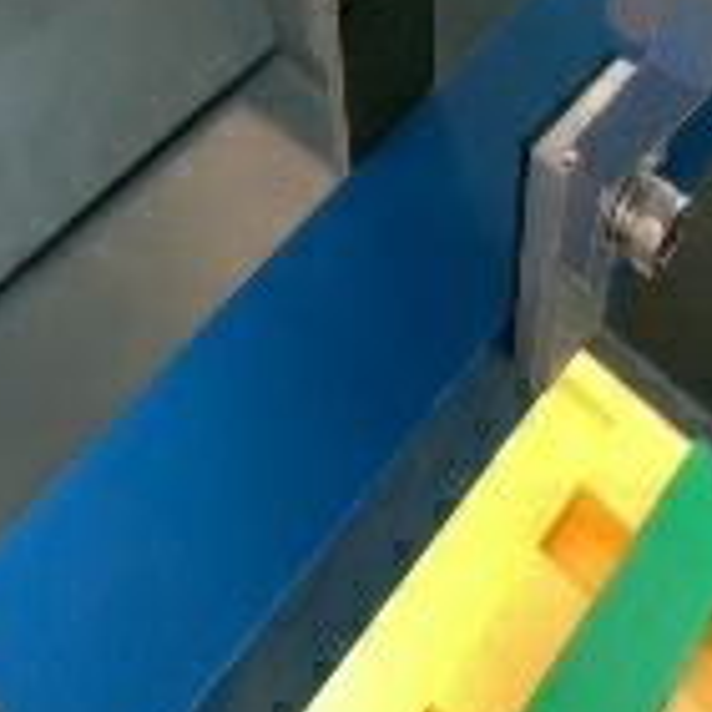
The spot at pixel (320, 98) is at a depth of 55.8 centimetres.
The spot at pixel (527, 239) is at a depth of 12.9 centimetres.
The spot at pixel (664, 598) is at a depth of 29.3 centimetres.
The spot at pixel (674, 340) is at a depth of 41.4 centimetres.
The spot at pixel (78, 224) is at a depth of 51.8 centimetres.
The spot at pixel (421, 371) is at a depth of 14.1 centimetres.
